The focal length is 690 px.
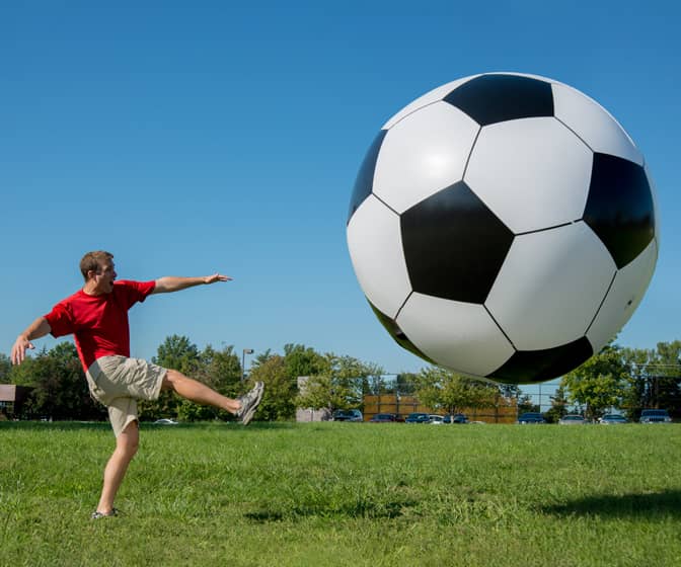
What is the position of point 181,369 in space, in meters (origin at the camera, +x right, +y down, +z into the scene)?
(-13.49, 7.29, 58.31)

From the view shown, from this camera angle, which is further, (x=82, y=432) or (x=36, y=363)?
(x=36, y=363)

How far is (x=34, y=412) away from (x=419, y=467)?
210ft

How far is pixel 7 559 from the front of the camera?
11.9 ft

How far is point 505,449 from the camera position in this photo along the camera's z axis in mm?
9938

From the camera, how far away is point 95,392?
4.92 metres

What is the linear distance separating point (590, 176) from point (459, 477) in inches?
151

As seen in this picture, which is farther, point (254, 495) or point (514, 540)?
point (254, 495)

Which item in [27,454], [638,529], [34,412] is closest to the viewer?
[638,529]

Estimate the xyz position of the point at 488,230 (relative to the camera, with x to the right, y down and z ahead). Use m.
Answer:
(0.85, -0.31, 3.94)

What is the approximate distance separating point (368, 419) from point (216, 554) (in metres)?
54.6

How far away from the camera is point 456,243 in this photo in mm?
4008

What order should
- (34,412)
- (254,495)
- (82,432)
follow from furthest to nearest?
(34,412) → (82,432) → (254,495)

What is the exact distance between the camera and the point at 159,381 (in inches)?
191

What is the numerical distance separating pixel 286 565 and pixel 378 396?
55894 millimetres

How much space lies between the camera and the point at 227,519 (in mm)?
4703

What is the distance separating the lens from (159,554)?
12.4ft

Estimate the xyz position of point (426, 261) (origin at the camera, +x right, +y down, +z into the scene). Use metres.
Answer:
(0.51, -0.13, 4.10)

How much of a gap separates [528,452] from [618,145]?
6240 millimetres

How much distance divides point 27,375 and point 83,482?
6909cm

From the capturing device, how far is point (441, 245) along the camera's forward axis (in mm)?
4043

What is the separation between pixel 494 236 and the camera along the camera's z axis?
12.9ft

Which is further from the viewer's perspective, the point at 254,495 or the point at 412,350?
the point at 254,495
